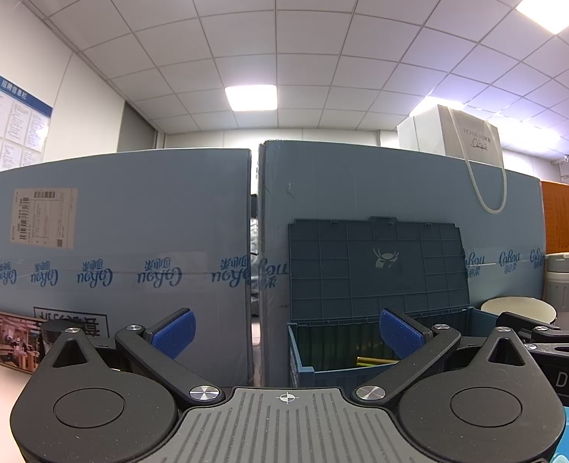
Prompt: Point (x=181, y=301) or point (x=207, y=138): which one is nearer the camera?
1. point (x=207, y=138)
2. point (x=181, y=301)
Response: 2. point (x=181, y=301)

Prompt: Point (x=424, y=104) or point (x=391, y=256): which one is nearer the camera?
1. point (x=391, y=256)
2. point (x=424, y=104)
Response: 1. point (x=391, y=256)

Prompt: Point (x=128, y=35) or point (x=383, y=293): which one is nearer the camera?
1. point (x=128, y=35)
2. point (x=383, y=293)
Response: 2. point (x=383, y=293)

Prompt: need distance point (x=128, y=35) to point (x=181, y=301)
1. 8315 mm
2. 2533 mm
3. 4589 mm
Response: 2. 2533 mm

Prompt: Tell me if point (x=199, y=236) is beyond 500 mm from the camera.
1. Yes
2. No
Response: 2. No

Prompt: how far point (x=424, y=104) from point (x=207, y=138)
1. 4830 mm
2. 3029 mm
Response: 2. 3029 mm

